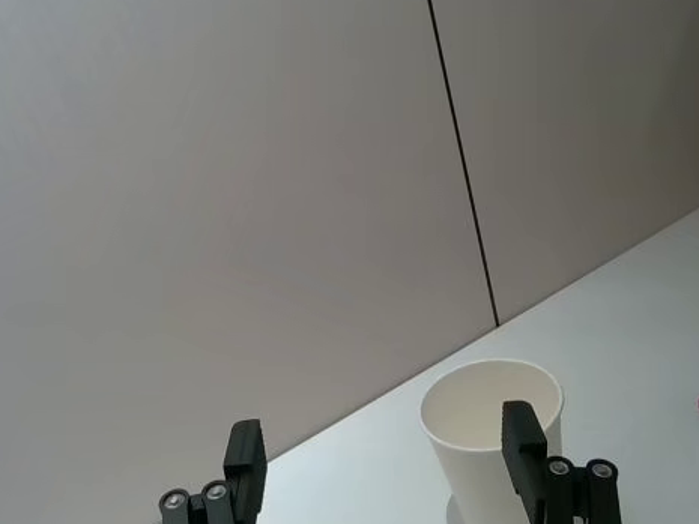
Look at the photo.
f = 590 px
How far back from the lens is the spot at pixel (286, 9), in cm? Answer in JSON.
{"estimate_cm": 45.1}
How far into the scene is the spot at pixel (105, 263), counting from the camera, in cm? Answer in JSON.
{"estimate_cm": 43.6}
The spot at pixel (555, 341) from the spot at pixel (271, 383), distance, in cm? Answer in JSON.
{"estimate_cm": 28.2}
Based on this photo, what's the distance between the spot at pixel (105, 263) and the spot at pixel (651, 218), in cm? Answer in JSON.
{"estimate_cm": 62.3}
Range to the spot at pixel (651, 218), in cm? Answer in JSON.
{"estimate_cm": 72.1}
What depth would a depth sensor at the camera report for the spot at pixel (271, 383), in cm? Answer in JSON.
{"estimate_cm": 52.5}
